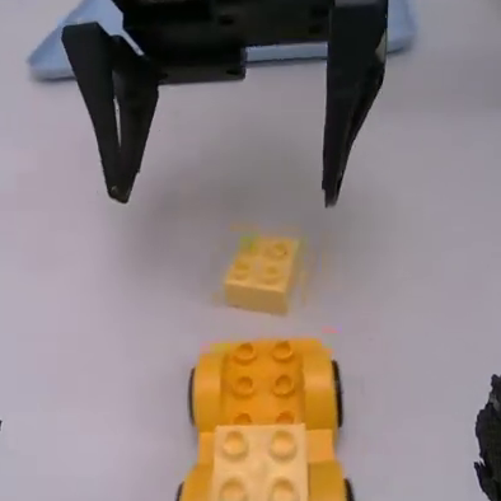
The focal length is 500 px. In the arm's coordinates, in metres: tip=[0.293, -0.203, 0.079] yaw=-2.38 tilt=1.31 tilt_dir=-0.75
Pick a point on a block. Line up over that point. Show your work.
Block: at (261, 499)
Spot straight below the gripper: below the image
Error right in the image ≈ -0.007 m
Error up in the image ≈ 0.014 m
Image right, in the arm's axes = (cos(yaw), sin(yaw)) = (cos(-2.38), sin(-2.38)) = (-0.724, -0.690)
Image up, in the arm's axes = (-sin(yaw), cos(yaw)) = (0.690, -0.724)
Move = error right * image right + error up * image up = -0.007 * (-0.724, -0.690) + 0.014 * (0.690, -0.724) = (0.015, -0.005) m
New position = tip + move = (0.293, -0.203) + (0.015, -0.005) = (0.308, -0.208) m
Length of the move = sqrt(0.015^2 + (-0.005)^2) = 0.016 m
Lined up before moving (within 0.02 m)? 0.016 < 0.02, so yes
